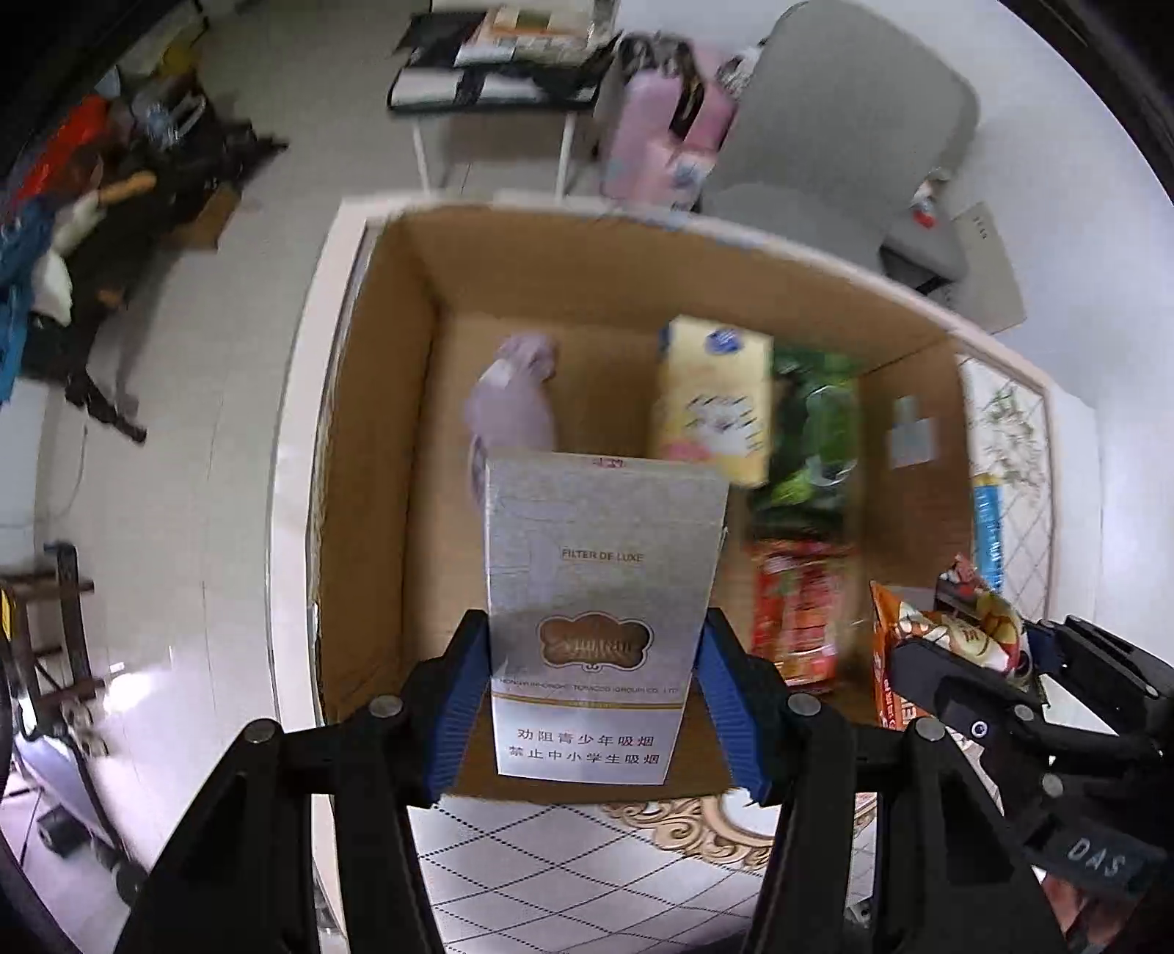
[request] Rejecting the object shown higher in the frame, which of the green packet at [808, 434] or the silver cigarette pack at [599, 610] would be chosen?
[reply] the silver cigarette pack
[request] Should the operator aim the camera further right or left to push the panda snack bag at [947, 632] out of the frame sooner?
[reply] left
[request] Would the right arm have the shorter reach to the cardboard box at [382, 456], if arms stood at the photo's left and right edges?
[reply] no
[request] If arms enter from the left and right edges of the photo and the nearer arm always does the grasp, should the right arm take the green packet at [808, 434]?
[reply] yes
